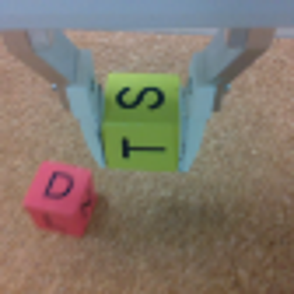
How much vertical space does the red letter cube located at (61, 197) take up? roughly 37 mm
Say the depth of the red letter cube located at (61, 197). roughly 233 mm
